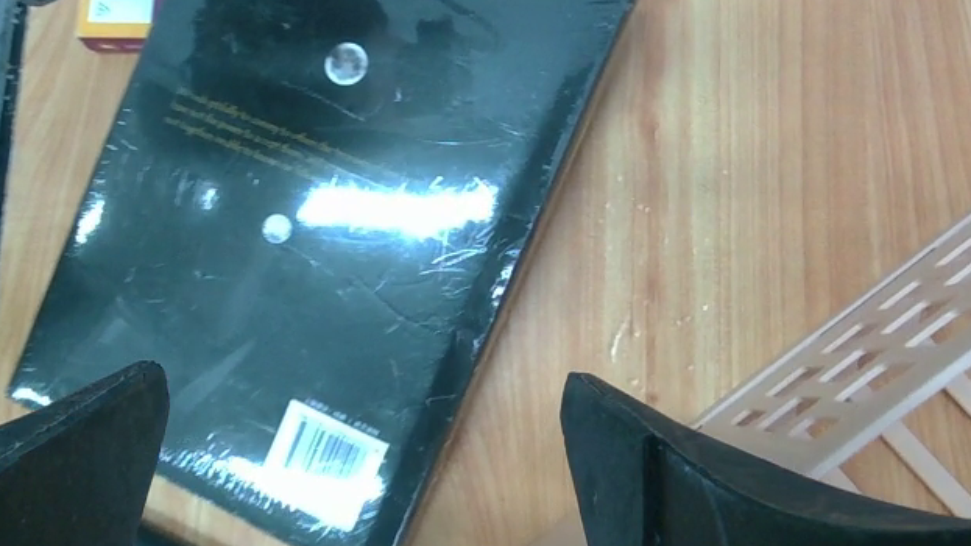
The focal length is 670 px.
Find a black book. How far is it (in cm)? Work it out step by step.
Location: (332, 163)
Edges: (120, 111), (517, 277)
Size in pixels = √((517 - 120)² + (277 - 111)²) = 430 px
Physical size ≈ 14.9 cm
Distance = focal length · physical size / size in pixels = 670 · 14.9 / 430 = 23.2 cm
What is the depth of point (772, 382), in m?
0.207
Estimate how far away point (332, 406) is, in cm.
21.6
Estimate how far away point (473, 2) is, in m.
0.215
